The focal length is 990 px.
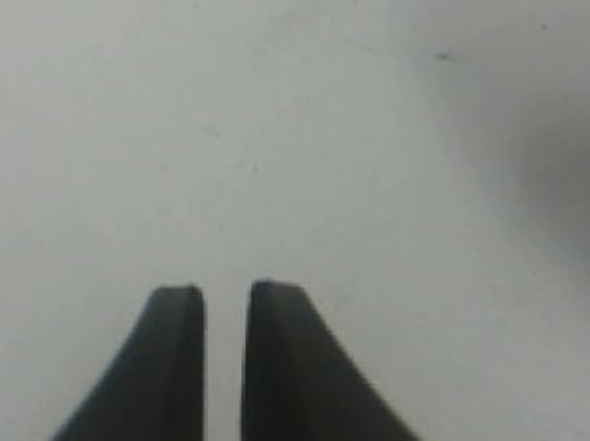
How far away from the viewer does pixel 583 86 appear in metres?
0.18

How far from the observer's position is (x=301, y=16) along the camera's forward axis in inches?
8.25

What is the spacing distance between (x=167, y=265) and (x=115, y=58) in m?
0.05

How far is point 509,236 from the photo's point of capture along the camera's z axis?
194 mm

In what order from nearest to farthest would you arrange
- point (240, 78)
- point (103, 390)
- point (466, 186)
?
point (103, 390), point (466, 186), point (240, 78)

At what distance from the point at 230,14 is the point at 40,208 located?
0.238ft

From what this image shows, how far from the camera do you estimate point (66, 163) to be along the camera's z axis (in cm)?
24.3

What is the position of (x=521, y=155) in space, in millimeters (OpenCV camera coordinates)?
(43, -13, 191)

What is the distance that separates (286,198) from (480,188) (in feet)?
0.14

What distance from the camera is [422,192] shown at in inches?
7.91

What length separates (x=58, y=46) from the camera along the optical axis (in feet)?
0.79

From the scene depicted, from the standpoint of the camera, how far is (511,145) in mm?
192

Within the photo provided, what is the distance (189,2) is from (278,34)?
2.5cm

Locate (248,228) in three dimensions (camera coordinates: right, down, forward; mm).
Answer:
(-10, 2, 220)

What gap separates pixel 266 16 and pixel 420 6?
1.40 inches

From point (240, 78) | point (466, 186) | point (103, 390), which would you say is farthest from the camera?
point (240, 78)

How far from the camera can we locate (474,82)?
0.19 metres

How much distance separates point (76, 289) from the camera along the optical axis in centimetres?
24.4

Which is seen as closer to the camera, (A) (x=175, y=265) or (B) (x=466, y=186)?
(B) (x=466, y=186)

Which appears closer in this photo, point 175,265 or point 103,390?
point 103,390

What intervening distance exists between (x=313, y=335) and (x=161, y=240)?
0.13 meters

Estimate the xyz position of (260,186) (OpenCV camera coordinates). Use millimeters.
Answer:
(-8, -7, 218)

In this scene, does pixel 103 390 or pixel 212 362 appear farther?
pixel 212 362
